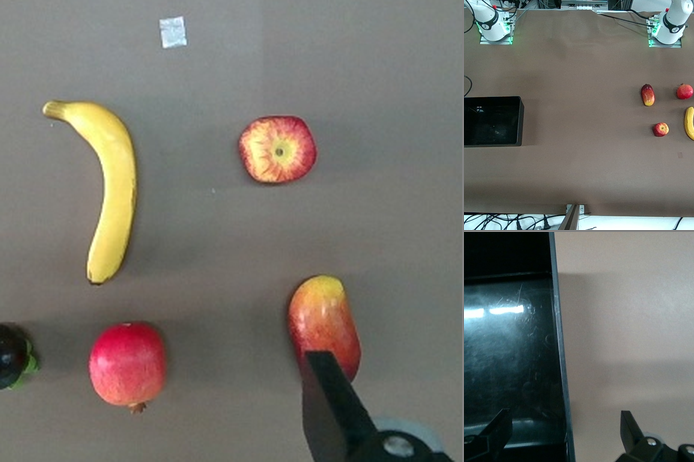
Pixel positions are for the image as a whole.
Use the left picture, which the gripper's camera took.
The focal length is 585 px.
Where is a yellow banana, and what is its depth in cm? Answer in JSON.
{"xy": [107, 187], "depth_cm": 57.9}
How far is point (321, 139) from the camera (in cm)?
60.4
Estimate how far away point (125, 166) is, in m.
0.576
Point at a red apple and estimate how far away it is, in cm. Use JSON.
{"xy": [276, 149], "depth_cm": 54.9}
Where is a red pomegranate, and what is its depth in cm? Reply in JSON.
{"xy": [130, 361], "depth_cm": 55.6}
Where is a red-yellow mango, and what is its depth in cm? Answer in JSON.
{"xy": [322, 324], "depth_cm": 56.1}
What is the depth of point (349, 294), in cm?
61.2
